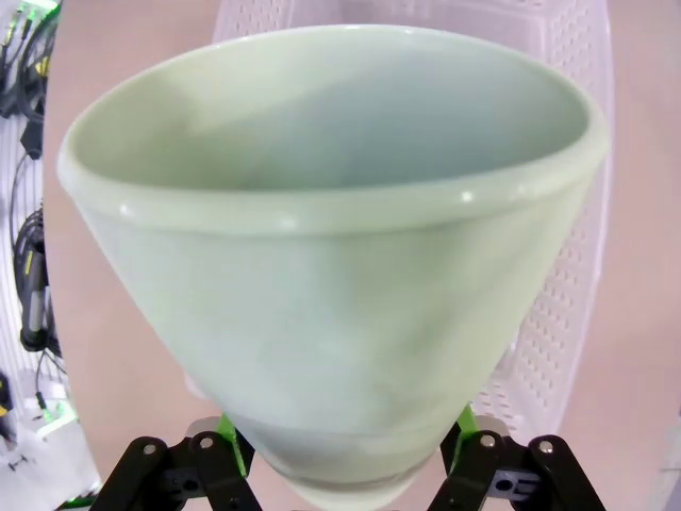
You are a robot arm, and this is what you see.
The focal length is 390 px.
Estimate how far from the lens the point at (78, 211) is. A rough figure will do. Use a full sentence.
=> Looking through the camera, the point at (78, 211) is about 11 in away.
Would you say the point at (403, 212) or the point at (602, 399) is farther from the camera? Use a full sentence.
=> When the point at (403, 212) and the point at (602, 399) are compared by camera distance, the farther is the point at (602, 399).
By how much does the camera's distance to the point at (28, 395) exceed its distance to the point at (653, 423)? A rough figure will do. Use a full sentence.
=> Compared with the point at (653, 423), the point at (28, 395) is farther from the lens by 11 in.
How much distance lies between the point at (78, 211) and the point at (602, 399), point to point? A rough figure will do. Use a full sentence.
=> A string stretched from the point at (78, 211) to the point at (602, 399) would measure 18 in.
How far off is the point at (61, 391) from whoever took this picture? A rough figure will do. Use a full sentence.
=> The range from the camera to the point at (61, 391) is 20 in.
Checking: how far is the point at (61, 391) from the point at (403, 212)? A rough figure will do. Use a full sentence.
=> The vector from the point at (61, 391) to the point at (403, 212) has a length of 27 in.
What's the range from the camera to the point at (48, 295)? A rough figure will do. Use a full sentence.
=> Measured from the camera, the point at (48, 295) is 18 in away.
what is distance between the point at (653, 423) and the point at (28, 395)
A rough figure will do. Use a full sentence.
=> The distance from the point at (653, 423) to the point at (28, 395) is 36 in.
